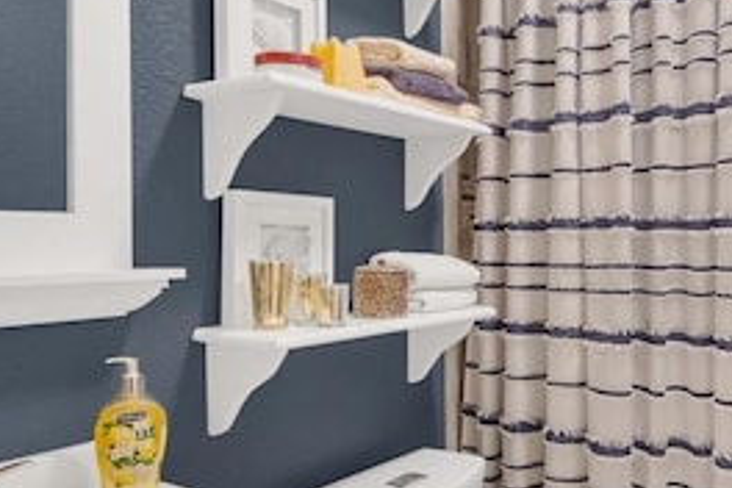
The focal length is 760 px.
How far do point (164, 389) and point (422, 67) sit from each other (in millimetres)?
745

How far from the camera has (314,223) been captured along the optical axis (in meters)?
1.51

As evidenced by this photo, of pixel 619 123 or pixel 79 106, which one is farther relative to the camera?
pixel 619 123

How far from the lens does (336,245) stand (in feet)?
5.23

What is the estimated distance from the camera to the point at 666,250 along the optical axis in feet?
5.14

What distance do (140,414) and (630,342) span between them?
1.02 m

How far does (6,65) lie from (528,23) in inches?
44.8

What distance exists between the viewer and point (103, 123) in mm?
1211

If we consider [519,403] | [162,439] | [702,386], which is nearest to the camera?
[162,439]

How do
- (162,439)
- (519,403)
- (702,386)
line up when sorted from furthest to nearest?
1. (519,403)
2. (702,386)
3. (162,439)

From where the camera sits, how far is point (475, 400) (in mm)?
1909

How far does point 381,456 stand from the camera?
66.7 inches

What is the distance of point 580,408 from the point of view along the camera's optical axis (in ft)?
5.57

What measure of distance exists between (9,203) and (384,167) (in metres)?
0.78

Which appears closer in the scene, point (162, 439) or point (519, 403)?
point (162, 439)

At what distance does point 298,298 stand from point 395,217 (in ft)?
1.39

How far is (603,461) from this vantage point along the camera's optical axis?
1.63 meters

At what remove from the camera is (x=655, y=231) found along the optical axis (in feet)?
5.20

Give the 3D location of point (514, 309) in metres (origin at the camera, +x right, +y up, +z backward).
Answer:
(0.37, -0.16, -1.79)

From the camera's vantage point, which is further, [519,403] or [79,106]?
[519,403]

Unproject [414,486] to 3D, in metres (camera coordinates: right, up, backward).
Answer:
(0.10, -0.46, -1.44)

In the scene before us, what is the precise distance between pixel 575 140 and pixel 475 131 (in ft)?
0.86

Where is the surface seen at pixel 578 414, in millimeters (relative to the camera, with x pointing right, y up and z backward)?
(502, -399, -1694)
